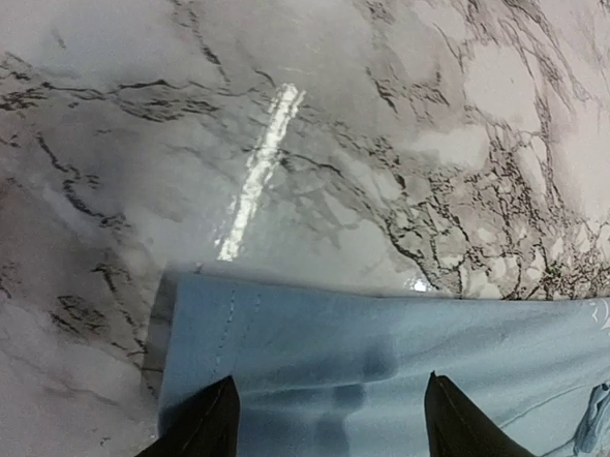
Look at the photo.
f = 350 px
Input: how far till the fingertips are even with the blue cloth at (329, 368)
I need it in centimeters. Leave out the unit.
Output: 1.7
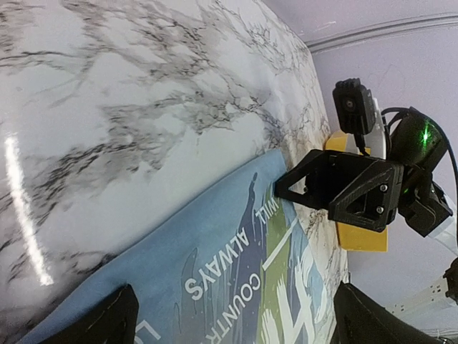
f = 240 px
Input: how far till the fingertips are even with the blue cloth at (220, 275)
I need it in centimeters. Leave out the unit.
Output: 5.3
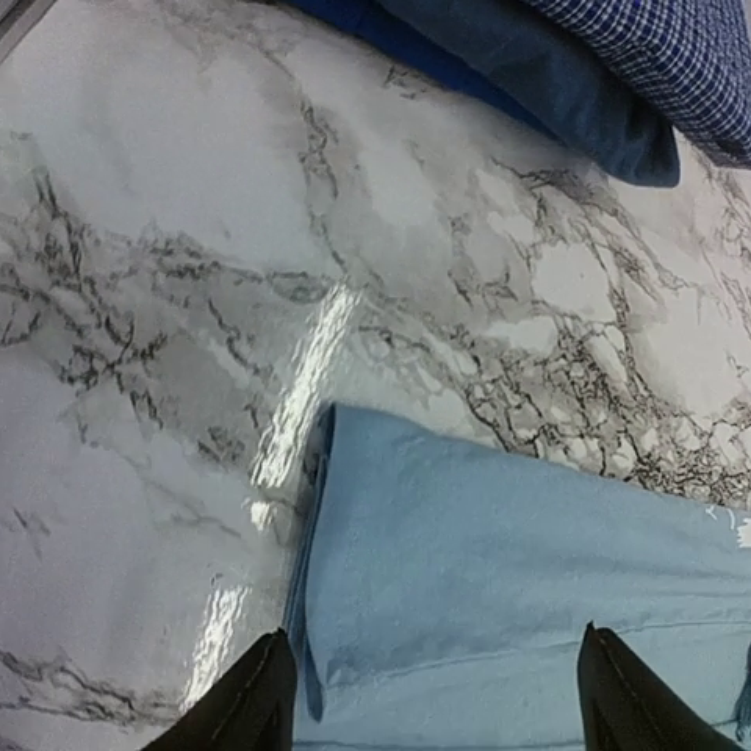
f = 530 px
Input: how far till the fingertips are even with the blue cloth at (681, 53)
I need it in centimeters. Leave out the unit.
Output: 13.6
